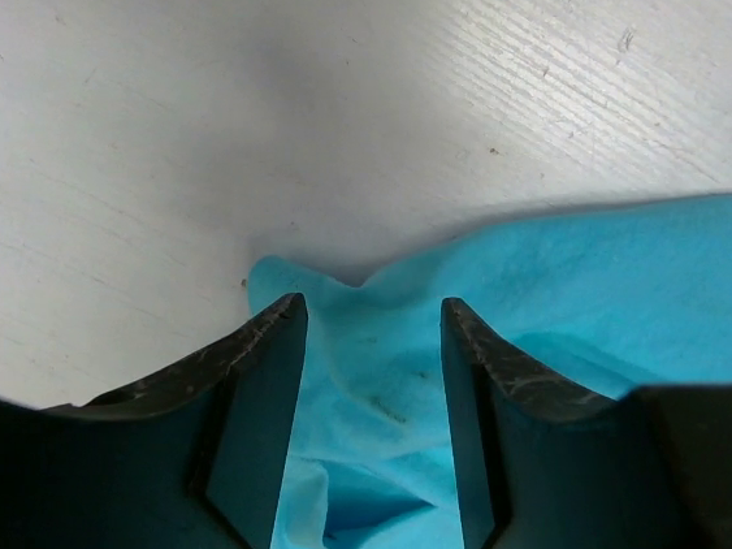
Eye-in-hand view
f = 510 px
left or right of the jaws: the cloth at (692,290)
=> Right
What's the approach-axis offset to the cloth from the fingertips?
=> About 24 mm
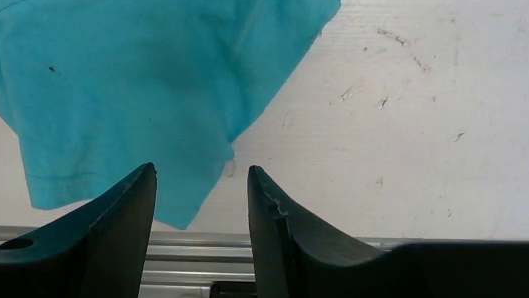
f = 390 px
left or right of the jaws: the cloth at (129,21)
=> Left
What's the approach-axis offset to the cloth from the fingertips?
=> About 80 mm
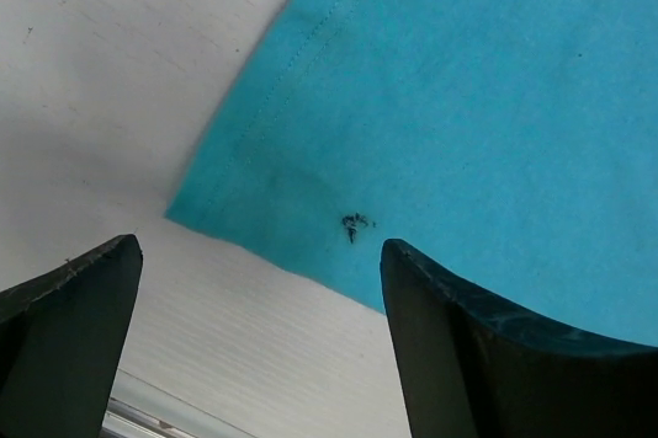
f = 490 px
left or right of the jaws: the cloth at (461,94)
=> Right
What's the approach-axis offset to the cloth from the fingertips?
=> About 53 mm
